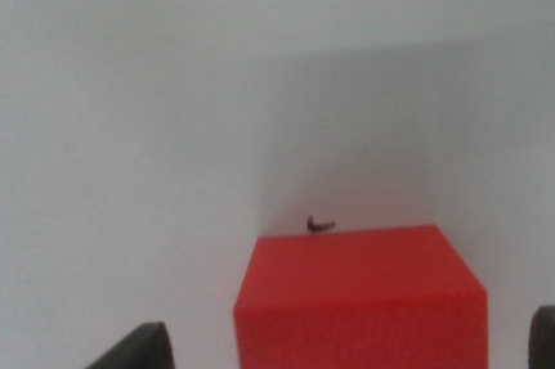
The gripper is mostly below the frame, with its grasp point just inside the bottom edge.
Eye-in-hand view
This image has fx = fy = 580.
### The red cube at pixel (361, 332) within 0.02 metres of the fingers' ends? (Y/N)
Y.

